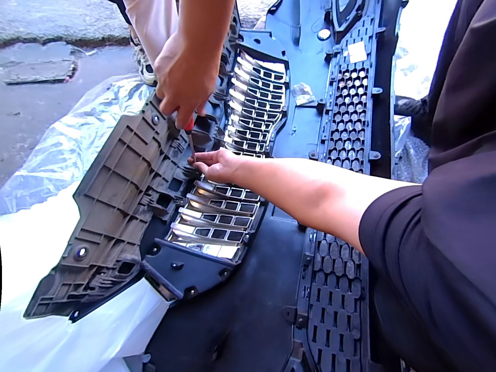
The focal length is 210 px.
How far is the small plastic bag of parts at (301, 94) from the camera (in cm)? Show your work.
Edge pixels: (298, 83), (306, 103)
Actual span ≈ 7.5 cm
Span in pixels = sqrt((306 - 298)^2 + (103 - 83)^2) = 22 px
Distance from the camera = focal length * actual span / span in pixels = 210 * 7.5 / 22 = 71.6 cm
